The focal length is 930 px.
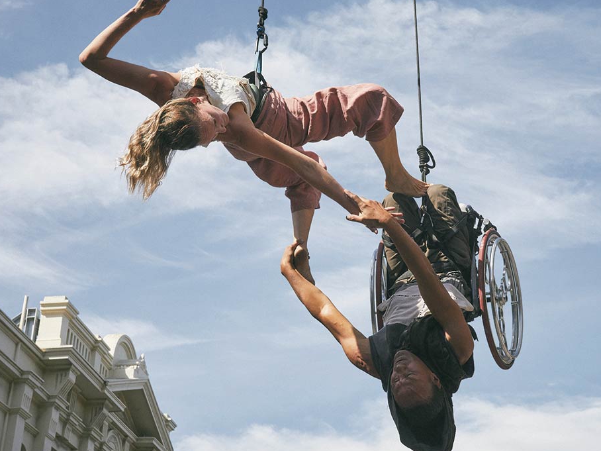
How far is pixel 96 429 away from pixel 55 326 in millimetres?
2578

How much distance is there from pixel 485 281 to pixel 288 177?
1412mm

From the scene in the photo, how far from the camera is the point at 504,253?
6.44 meters

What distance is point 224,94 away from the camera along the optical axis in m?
5.31

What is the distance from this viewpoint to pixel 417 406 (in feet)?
16.2

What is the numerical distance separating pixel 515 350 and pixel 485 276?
0.68 metres

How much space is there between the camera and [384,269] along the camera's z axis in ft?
20.7

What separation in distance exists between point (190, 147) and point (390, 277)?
193 centimetres

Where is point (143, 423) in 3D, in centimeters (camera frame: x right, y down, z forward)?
(-358, 451, 2111)

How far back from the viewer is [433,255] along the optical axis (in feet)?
20.2

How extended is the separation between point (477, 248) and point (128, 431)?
15597 mm

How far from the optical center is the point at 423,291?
5026mm

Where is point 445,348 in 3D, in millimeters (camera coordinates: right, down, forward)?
(796, 671, 5084)

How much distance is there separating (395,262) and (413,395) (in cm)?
143

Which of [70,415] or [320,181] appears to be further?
[70,415]

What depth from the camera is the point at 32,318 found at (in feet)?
59.1

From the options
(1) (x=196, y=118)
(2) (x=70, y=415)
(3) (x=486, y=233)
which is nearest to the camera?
(1) (x=196, y=118)

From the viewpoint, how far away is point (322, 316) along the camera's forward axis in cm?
543

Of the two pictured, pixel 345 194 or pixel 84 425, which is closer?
pixel 345 194

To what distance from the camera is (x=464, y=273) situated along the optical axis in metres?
6.14

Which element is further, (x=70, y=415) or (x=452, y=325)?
(x=70, y=415)

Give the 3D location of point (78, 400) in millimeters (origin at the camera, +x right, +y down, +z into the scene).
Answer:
(-4370, 3452, 18228)

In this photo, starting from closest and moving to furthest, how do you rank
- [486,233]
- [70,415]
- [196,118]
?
[196,118] → [486,233] → [70,415]
